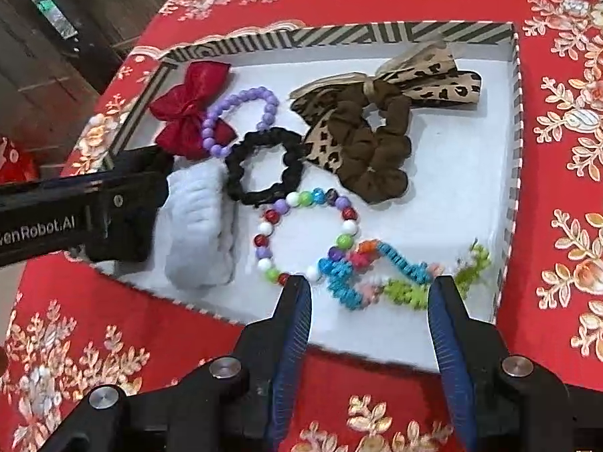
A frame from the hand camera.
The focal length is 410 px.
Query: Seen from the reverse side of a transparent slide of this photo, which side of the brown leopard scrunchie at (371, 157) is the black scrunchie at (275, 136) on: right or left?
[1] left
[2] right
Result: [2]
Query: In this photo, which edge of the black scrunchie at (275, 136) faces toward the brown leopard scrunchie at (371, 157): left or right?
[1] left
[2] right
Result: [2]
